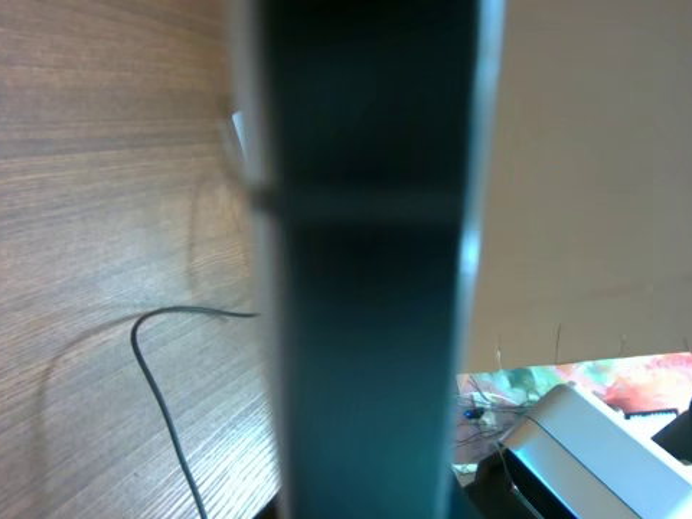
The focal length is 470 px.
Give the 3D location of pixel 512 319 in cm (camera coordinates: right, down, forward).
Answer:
(32.1, 11.5, 88.0)

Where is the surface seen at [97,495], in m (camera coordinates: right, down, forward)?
(-0.179, 0.170, 0.346)

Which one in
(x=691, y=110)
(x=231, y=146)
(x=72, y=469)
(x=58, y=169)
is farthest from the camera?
(x=691, y=110)

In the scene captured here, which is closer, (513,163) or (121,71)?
(121,71)

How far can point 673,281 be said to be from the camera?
74.1 cm

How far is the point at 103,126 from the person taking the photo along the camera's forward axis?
405 millimetres

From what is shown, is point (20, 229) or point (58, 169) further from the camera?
point (58, 169)

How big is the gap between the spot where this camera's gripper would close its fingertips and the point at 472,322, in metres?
0.86

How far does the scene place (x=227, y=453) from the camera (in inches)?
17.67

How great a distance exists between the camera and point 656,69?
0.68 m

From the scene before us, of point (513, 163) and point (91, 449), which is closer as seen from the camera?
point (91, 449)

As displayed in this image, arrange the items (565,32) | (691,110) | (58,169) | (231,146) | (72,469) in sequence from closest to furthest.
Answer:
(72,469), (58,169), (231,146), (691,110), (565,32)

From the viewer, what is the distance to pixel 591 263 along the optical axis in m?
0.78

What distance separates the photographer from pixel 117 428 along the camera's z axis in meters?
0.37

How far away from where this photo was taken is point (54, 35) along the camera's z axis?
1.264 ft

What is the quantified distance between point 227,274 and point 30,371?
19.8 cm

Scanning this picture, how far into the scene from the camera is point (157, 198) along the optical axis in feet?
1.44

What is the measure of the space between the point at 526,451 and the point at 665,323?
33.12 inches

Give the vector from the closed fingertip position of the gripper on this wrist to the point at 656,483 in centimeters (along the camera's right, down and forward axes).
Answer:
(5.9, 1.3, -0.3)

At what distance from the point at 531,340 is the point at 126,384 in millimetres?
733

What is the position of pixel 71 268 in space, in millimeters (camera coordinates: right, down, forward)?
(-204, 7, 361)

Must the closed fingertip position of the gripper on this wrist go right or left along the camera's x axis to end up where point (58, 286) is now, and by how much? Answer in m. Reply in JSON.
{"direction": "left", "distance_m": 0.213}

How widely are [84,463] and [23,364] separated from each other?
0.272 ft

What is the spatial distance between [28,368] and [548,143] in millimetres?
757

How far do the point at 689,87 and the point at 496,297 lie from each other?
45.6cm

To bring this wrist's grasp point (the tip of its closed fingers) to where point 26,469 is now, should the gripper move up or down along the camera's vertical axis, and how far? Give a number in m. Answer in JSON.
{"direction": "down", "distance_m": 0.102}

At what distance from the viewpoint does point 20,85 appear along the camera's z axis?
357 millimetres
